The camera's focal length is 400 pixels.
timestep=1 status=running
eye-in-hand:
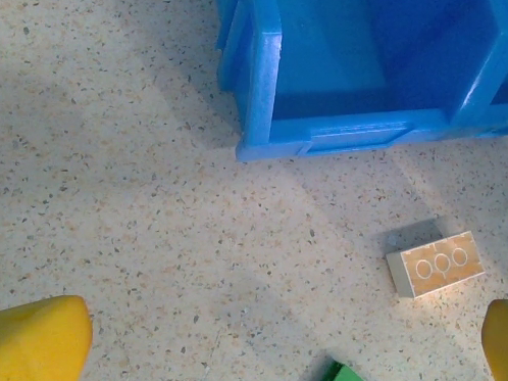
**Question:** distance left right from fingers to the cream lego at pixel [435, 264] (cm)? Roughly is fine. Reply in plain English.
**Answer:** About 10 centimetres right, I think.

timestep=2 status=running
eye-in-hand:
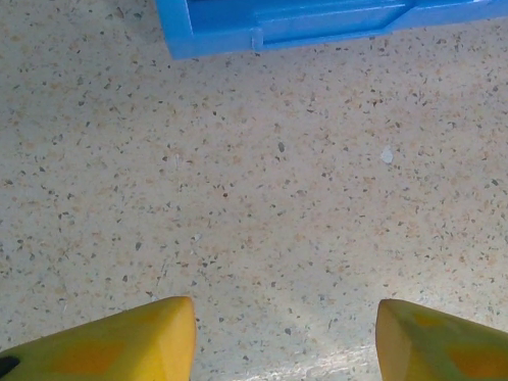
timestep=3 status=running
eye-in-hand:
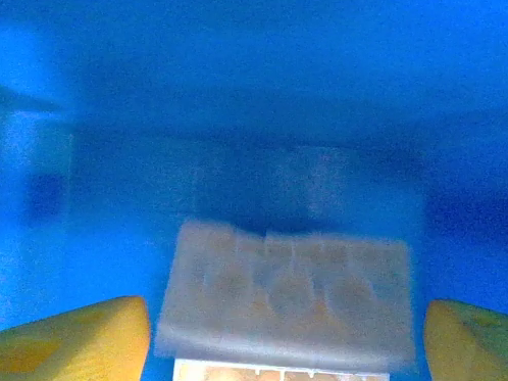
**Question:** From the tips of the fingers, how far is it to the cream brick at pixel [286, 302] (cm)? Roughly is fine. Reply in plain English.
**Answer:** Roughly 3 centimetres.

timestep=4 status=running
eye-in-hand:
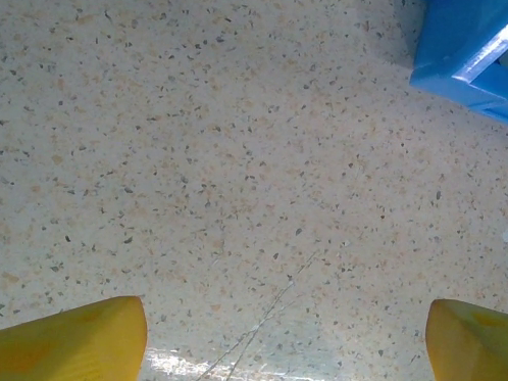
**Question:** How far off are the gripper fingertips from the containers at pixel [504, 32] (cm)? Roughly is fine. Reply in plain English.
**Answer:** Close to 15 centimetres.

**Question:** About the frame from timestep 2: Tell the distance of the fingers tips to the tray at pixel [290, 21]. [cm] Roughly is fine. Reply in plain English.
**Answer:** Roughly 13 centimetres.

